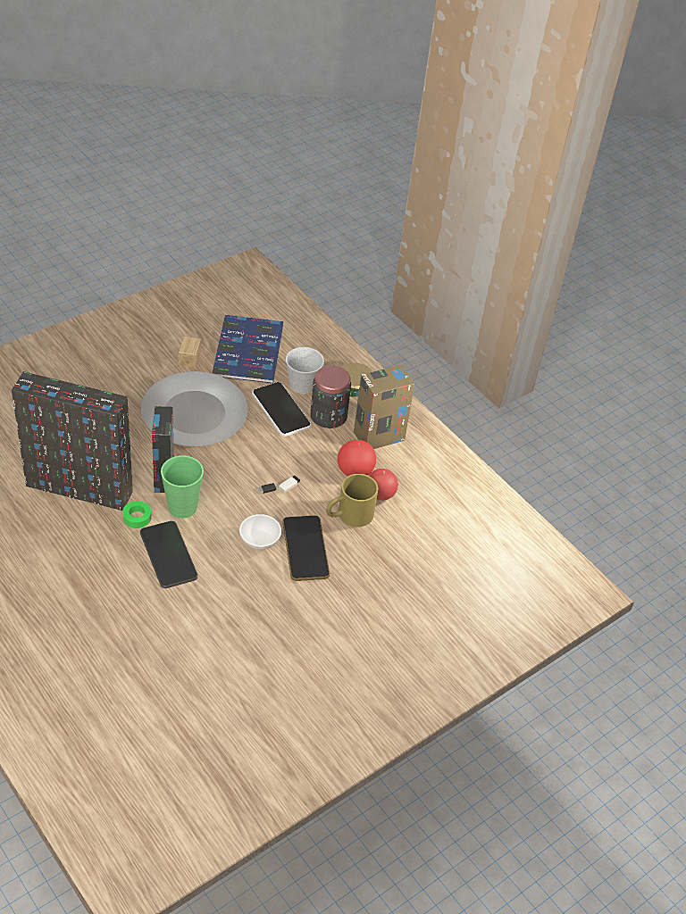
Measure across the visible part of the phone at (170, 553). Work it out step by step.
Physical size ~ 7.4 cm
Endpoints: (151, 561), (186, 547)
Apparent size = sqrt((186 - 151)**2 + (561 - 547)**2) = 38 px
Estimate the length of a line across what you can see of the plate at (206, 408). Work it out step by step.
Physical size ~ 23.1 cm
Endpoints: (141, 408), (247, 408)
Apparent size = 247 - 141 = 106 px
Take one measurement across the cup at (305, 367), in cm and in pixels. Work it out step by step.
Physical size ~ 10.5 cm
Endpoints: (305, 347), (305, 393)
Apparent size = 393 - 347 = 46 px
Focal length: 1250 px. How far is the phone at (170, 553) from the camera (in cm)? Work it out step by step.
Depth = focal length * physical size / apparent size = 1250 * 7.4 / 38 = 243.4 cm
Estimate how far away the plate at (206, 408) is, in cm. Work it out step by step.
Depth = focal length * physical size / apparent size = 1250 * 23.1 / 106 = 272.4 cm
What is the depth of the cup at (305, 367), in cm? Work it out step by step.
Depth = focal length * physical size / apparent size = 1250 * 10.5 / 46 = 285.3 cm
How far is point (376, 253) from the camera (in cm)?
432.4
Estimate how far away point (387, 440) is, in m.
2.720
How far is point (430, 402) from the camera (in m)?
3.838
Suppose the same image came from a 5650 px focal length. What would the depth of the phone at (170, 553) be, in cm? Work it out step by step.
Depth = focal length * physical size / apparent size = 5650 * 7.4 / 38 = 1100.3 cm
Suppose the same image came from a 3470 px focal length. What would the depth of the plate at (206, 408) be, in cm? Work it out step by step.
Depth = focal length * physical size / apparent size = 3470 * 23.1 / 106 = 756.2 cm
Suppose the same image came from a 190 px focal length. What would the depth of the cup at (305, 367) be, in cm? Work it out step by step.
Depth = focal length * physical size / apparent size = 190 * 10.5 / 46 = 43.4 cm
